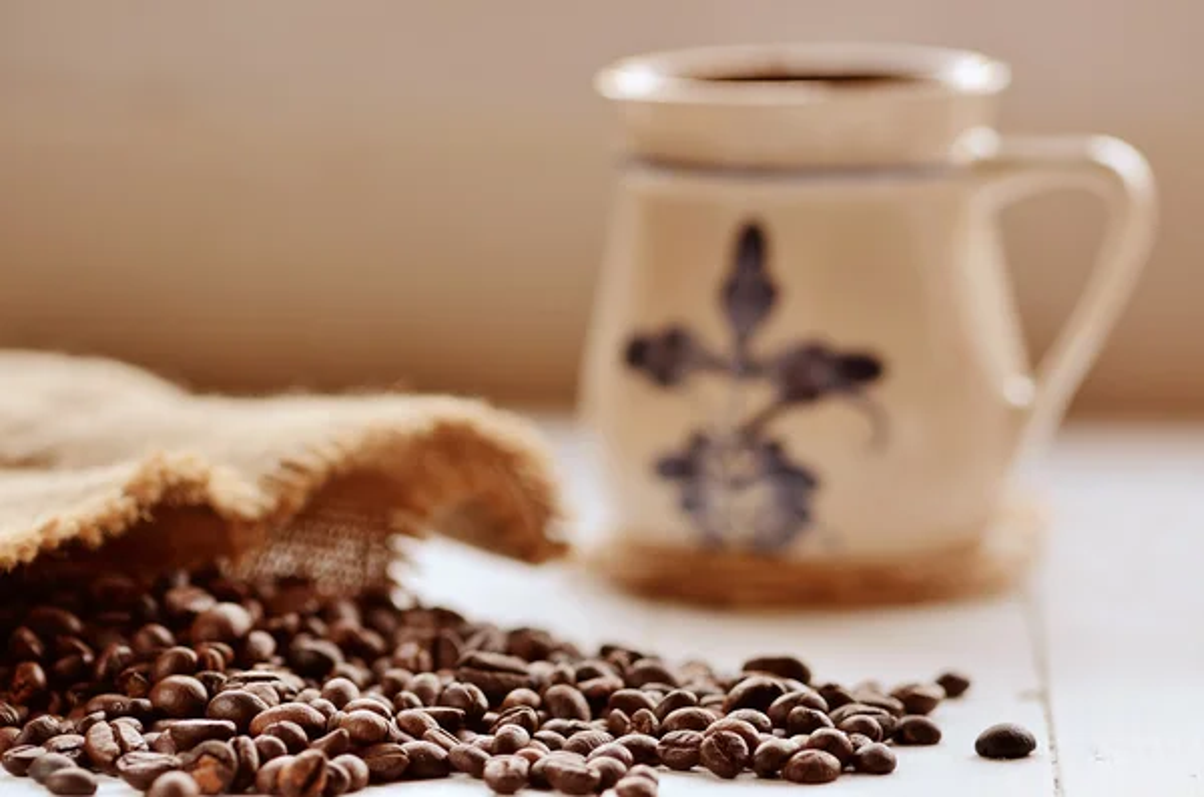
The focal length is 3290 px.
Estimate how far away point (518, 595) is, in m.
0.657
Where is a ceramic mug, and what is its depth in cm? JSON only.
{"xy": [831, 318], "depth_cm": 62.1}
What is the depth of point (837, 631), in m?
0.621
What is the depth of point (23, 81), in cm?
84.2
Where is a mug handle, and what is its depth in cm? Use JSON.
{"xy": [1112, 259], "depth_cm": 64.5}
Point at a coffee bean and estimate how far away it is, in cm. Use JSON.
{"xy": [779, 667], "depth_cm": 57.7}
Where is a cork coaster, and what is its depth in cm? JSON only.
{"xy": [829, 575], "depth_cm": 63.0}
